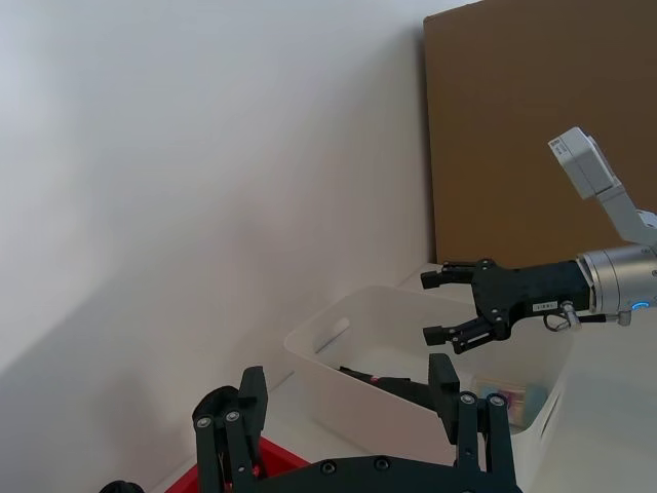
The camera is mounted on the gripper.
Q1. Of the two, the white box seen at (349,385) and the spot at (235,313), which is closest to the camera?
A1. the white box seen at (349,385)

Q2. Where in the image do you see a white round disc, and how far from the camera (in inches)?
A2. no white round disc in this image

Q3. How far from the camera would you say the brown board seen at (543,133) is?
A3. 27.1 inches

